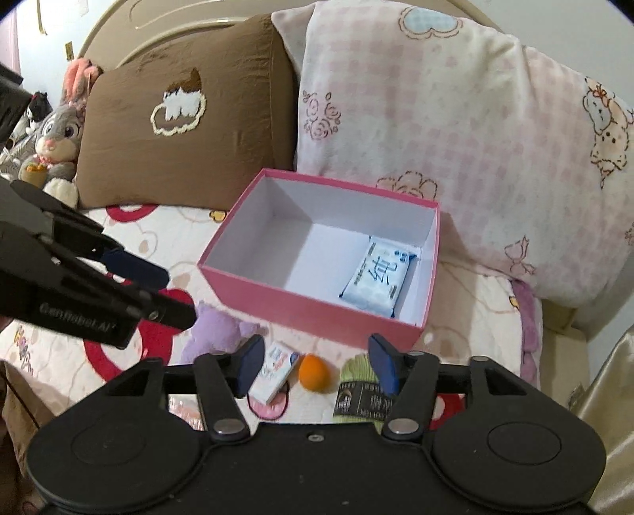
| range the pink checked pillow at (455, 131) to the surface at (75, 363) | 68 centimetres. |
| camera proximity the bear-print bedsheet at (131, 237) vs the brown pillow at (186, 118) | The brown pillow. |
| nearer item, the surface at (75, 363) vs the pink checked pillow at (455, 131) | The pink checked pillow at (455, 131). |
